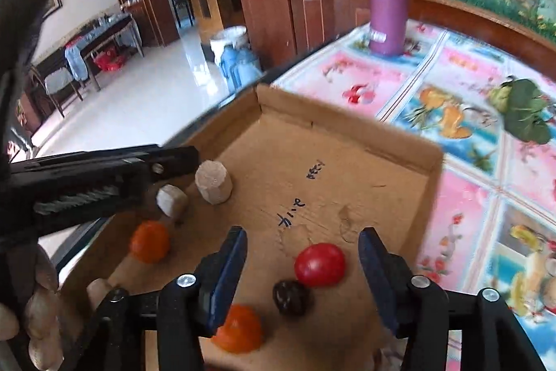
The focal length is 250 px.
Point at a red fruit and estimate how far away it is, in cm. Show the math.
Position in the image: (320, 265)
Edges: (294, 264), (345, 264)
Size in pixels = 345 - 294 = 51 px
Physical size ~ 3.2 cm
Depth = focal length * physical size / size in pixels = 250 * 3.2 / 51 = 15.7 cm
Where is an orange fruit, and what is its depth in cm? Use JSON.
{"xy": [149, 242], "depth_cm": 16.0}
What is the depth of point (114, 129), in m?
1.70
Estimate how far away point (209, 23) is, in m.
1.79
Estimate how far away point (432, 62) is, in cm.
35.1
